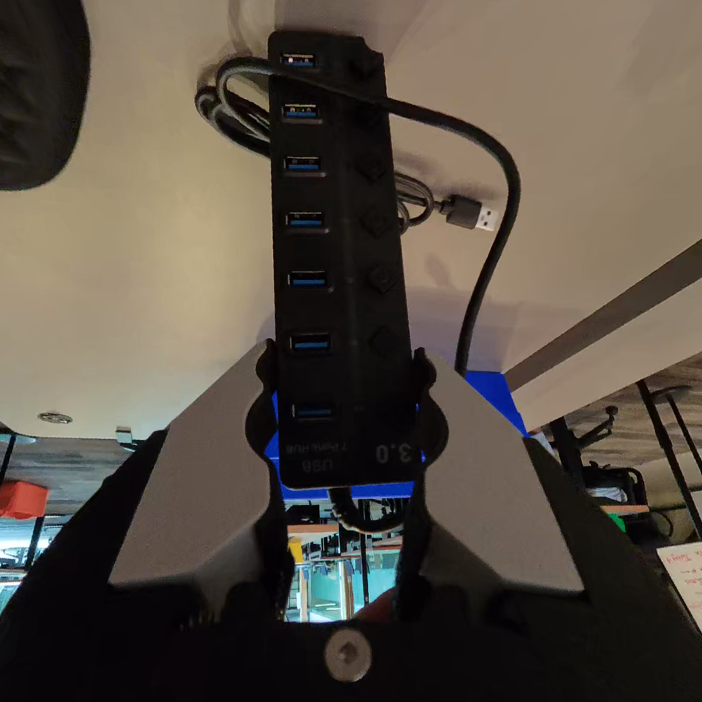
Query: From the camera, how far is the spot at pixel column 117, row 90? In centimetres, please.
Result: 18.1 centimetres
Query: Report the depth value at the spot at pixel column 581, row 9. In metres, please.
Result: 0.171 metres
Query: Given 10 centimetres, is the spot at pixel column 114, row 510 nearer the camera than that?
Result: yep
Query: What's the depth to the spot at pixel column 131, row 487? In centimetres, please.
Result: 7.4 centimetres
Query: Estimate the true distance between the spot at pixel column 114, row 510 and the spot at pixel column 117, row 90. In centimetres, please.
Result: 19.0 centimetres
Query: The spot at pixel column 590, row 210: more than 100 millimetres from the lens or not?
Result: yep
